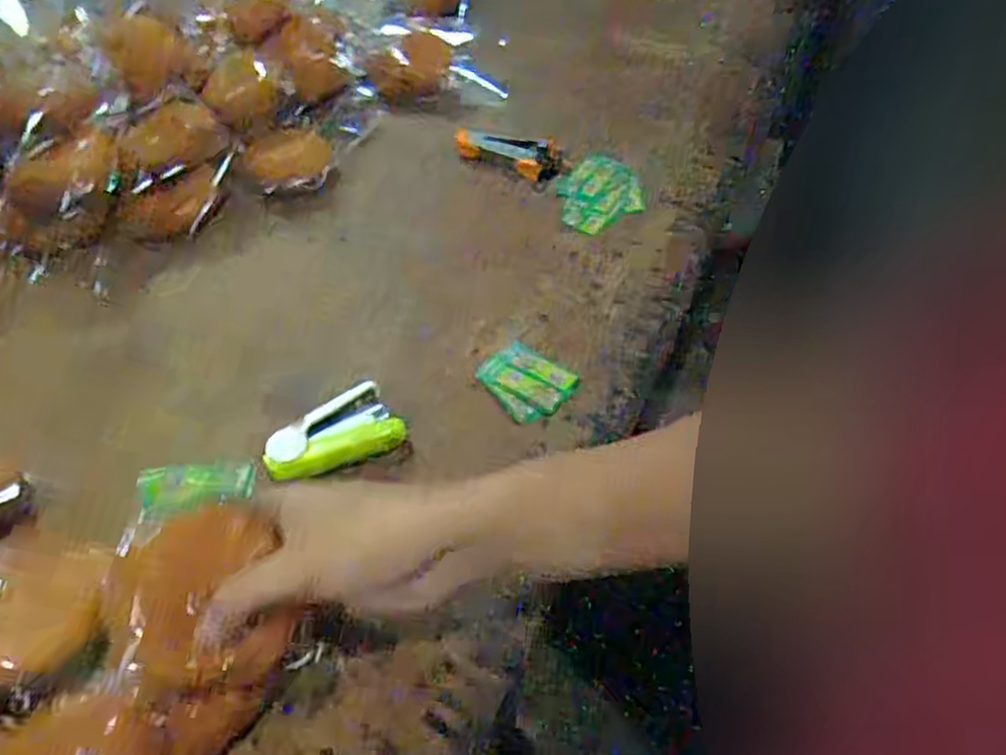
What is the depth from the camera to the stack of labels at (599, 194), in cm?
66.1
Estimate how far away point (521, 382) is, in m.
0.521
